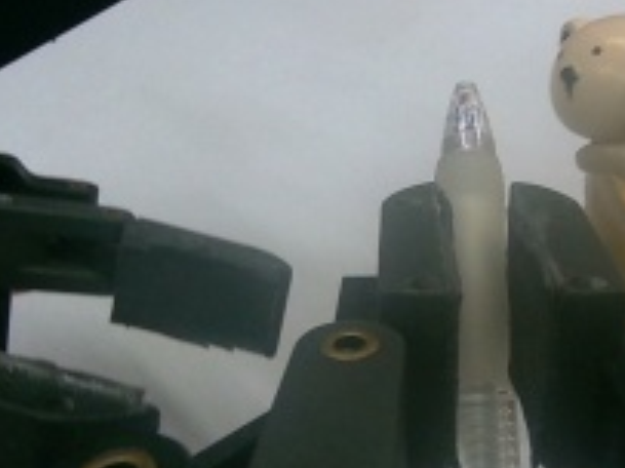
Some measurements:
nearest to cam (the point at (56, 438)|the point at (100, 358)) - the point at (56, 438)
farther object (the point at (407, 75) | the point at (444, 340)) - the point at (407, 75)
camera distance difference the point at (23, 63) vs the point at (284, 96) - 10 cm
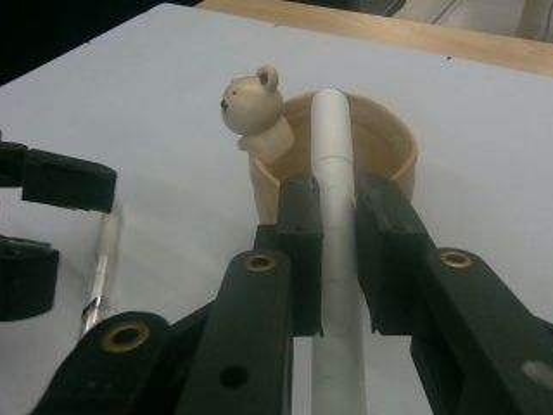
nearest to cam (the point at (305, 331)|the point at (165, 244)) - the point at (305, 331)
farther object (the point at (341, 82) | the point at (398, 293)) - the point at (341, 82)
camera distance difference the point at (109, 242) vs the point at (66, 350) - 4 cm
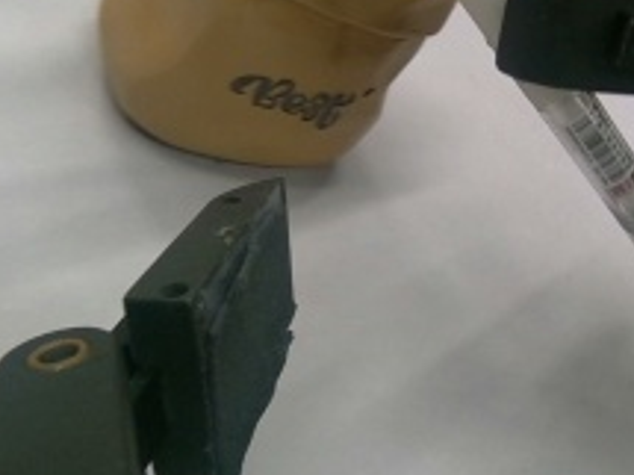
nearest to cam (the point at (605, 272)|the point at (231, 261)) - the point at (231, 261)
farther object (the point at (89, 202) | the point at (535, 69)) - the point at (89, 202)
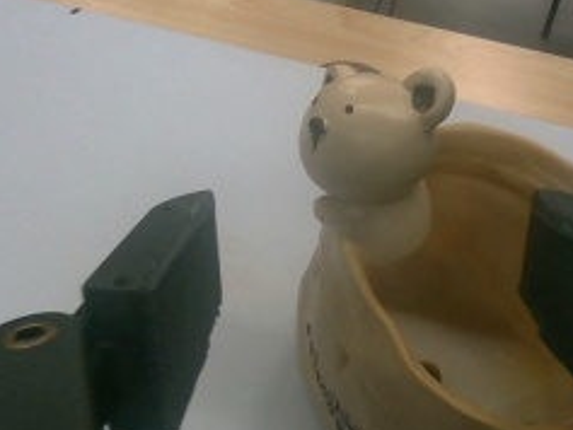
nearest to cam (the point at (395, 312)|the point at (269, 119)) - the point at (395, 312)
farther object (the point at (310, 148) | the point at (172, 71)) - the point at (172, 71)
